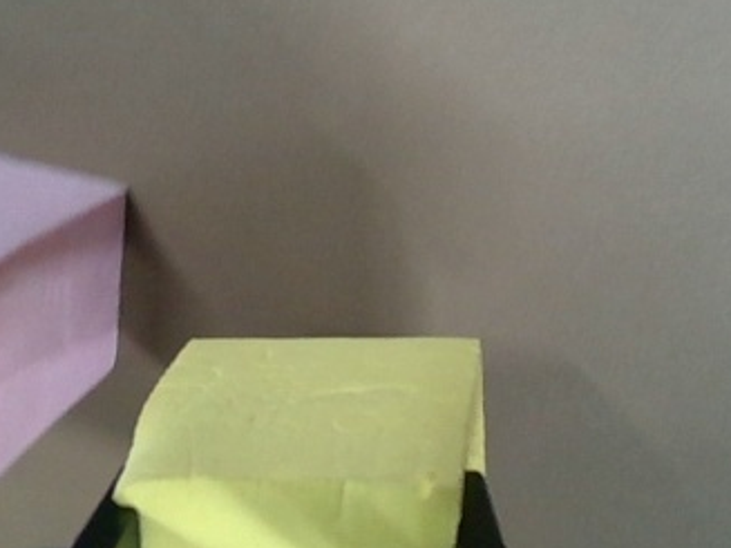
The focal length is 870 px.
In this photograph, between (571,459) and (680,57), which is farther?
(571,459)

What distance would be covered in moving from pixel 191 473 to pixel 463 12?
12.4 centimetres

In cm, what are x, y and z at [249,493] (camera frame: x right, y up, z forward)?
(-1.8, -3.4, 13.7)

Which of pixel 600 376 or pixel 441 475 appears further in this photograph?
pixel 600 376

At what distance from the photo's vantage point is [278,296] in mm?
245

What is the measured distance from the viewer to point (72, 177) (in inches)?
9.53

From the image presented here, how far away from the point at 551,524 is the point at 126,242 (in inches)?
5.75

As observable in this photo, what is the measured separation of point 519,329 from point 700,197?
0.187 feet

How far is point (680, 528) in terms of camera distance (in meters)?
0.244

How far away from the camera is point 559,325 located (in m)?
0.229

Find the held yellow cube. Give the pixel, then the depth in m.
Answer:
(305, 430), 0.151 m

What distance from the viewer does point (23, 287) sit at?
20.4cm

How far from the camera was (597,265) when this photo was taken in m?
0.220

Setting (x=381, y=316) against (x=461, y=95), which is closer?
(x=461, y=95)

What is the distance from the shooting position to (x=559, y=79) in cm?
20.4

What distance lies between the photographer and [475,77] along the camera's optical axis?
8.22 inches

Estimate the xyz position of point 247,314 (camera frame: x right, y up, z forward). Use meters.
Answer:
(-0.034, -0.011, 0.249)

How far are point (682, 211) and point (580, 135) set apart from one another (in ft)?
0.102
